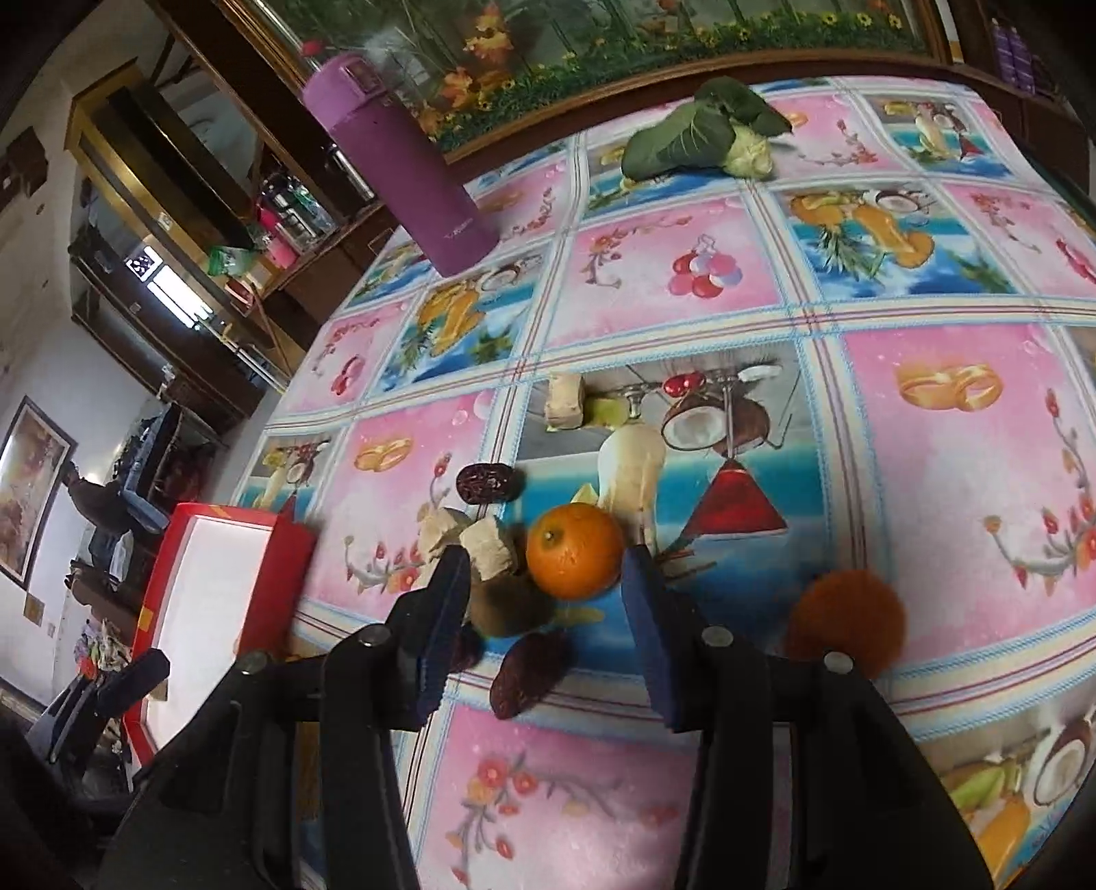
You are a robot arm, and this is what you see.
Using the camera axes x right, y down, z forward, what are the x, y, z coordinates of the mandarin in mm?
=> (10, 29, 121)
